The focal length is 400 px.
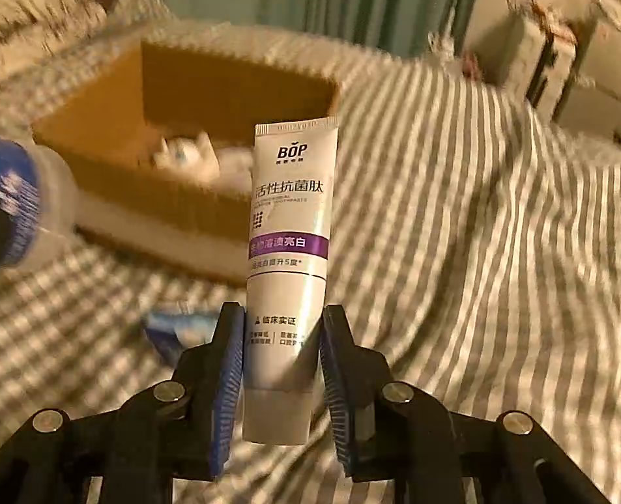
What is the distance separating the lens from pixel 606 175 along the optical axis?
36.6cm

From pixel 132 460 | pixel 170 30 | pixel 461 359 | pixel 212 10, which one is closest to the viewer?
pixel 132 460

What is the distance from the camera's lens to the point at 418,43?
1.980 meters

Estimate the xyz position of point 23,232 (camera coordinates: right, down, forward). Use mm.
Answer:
(-108, -5, 124)

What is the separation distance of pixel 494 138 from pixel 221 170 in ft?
1.094

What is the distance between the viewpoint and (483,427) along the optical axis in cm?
7.2

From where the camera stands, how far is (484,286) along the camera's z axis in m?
0.317

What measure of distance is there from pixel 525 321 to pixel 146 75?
44.0 centimetres

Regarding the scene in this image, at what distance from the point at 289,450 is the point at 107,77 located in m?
0.349

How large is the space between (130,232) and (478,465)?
290 millimetres

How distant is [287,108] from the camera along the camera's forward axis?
390 millimetres

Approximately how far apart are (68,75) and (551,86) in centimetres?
177.4

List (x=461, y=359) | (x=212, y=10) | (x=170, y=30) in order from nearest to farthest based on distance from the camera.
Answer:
1. (x=461, y=359)
2. (x=170, y=30)
3. (x=212, y=10)

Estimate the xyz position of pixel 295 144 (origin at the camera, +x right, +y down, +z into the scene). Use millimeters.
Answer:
(-5, -35, 129)

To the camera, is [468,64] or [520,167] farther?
[468,64]

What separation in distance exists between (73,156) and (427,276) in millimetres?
298

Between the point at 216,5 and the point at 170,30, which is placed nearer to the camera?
the point at 170,30

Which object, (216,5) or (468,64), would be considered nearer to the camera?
(216,5)

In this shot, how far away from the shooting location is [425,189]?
40.8 cm

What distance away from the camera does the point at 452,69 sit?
4.752ft

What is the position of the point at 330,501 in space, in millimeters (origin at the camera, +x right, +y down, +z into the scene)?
(14, 146, 202)

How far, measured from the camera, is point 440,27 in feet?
6.092

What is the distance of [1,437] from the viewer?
0.571 feet
